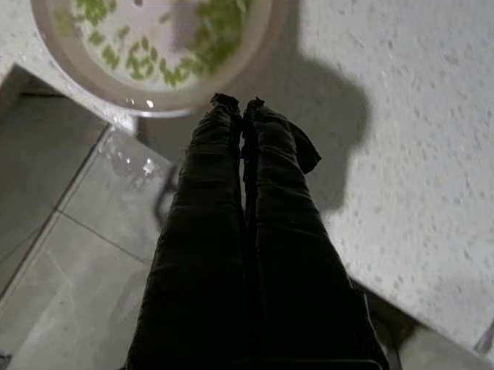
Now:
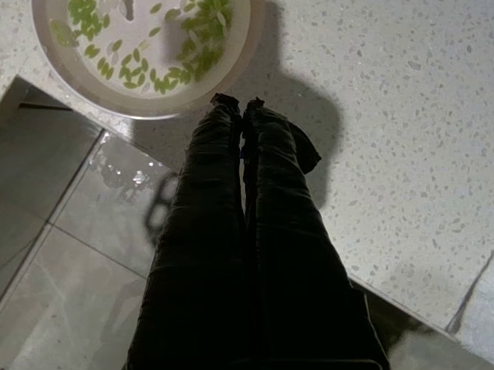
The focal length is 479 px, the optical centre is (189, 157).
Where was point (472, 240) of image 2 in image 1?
out of view
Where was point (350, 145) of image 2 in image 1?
[376, 146]
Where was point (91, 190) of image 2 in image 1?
[101, 178]
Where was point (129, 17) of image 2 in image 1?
[137, 1]
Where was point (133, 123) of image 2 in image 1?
[138, 119]
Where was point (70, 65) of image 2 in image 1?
[72, 54]
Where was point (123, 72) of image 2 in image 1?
[130, 62]
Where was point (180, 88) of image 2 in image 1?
[192, 80]
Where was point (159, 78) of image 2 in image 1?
[170, 69]
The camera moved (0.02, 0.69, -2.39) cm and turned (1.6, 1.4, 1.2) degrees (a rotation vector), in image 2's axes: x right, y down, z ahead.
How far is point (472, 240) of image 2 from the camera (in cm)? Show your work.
Same point in image 1: out of view, so can't triangulate
Depth ≈ 30.8 cm
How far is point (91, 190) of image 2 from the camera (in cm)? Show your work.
Same point in image 1: (101, 178)
Lens distortion: small
Corrected for the turn = (101, 178) rotated by (-1.6, -1.4, -1.2) degrees = (89, 194)
Disparity in y = 194 - 190 = 4 px, too small to triangulate
Depth ≈ 122.6 cm
